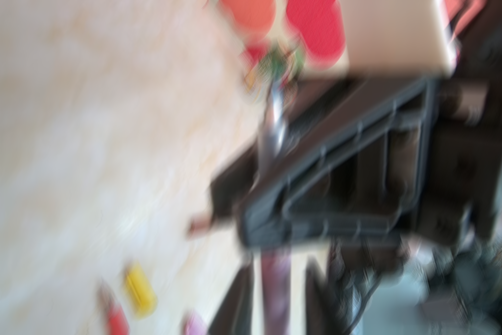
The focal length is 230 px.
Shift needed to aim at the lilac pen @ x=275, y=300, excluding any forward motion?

0.0 inches to the right and 0.4 inches down.

